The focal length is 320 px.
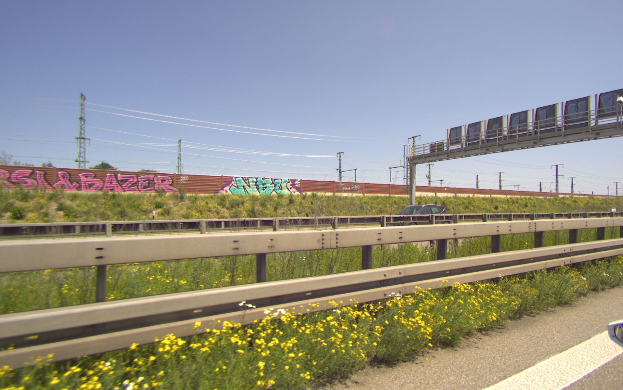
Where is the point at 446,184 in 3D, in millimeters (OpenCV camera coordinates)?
(22917, -2066, 55091)

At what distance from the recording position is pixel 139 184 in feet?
106

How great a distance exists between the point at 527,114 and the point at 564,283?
22243 millimetres

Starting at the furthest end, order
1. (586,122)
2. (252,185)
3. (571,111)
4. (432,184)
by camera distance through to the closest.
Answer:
1. (432,184)
2. (252,185)
3. (571,111)
4. (586,122)

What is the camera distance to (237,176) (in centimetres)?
3718

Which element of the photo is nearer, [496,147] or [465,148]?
[496,147]

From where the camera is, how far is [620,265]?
20.3 feet

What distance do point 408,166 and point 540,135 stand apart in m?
12.4

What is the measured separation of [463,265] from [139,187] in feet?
112

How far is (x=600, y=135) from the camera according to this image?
20.8 m

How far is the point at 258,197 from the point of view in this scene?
36241 mm

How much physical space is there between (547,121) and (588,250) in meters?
22.6

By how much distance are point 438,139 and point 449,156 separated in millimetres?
2248

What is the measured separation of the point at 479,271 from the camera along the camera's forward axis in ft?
13.9

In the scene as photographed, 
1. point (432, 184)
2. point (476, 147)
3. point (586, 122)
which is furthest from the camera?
point (432, 184)

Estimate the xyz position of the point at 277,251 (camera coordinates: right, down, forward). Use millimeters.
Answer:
(-368, 529, 3242)

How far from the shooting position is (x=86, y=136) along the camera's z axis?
37.7 meters

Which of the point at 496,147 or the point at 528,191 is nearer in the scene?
the point at 496,147

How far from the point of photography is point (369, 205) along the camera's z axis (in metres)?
41.1

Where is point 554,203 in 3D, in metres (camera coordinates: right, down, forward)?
(47.40, 1.10, 62.86)

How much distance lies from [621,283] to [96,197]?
34254 millimetres

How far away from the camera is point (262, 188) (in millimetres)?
38659

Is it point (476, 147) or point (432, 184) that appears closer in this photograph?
point (476, 147)
